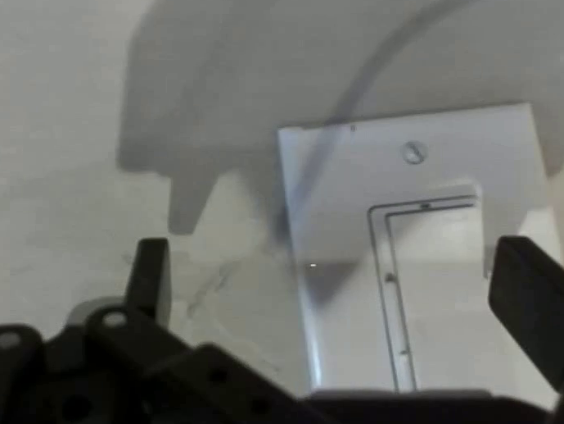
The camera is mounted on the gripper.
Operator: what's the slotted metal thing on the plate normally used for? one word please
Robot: fastening
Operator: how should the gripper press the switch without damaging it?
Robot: push gently on one end of the rocker with a closed fingertip and stop once it clicks.
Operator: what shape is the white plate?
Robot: it's a flat rectangle with a rectangular part in the middle.
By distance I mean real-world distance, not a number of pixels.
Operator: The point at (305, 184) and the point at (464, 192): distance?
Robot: 47 mm
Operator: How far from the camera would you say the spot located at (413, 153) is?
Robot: 187 mm
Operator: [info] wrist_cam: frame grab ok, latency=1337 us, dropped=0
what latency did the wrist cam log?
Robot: 1337 us
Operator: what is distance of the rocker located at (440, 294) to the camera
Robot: 179 mm
